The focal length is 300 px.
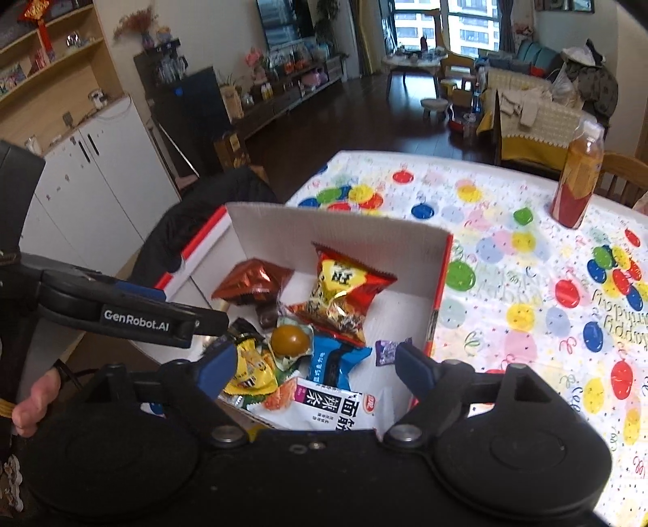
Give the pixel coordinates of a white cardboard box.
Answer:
(340,227)

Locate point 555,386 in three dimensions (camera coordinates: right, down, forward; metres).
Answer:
(0.262, 0.122, 0.239)

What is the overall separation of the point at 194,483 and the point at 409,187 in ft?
1.777

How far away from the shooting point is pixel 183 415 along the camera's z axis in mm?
61

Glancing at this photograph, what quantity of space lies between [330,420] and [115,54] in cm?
245.3

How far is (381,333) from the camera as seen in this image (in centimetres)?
33.3

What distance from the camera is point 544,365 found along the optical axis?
0.258 metres

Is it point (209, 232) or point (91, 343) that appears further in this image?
point (91, 343)

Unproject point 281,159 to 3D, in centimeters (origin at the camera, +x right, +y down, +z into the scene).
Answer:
(-29.1, -92.4, 226.4)

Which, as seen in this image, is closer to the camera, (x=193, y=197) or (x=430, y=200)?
(x=430, y=200)

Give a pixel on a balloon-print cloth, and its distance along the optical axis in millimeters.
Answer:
[527,284], 331 millimeters

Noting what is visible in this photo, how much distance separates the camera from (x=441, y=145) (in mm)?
2063

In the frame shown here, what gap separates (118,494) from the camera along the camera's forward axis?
0.106 ft

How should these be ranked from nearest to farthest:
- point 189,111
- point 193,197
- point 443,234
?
1. point 443,234
2. point 193,197
3. point 189,111

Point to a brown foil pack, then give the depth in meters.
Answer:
[251,282], 0.335 meters

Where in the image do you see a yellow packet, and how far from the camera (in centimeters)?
[249,369], 28.5 centimeters

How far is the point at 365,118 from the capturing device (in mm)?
2625

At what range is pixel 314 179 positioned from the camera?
578 millimetres

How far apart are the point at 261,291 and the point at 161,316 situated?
0.649 feet

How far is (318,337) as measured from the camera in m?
0.317

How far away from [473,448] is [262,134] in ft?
10.108

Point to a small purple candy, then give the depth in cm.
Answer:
(387, 351), 31.1 cm

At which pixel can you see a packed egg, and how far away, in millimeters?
(288,341), 307 millimeters
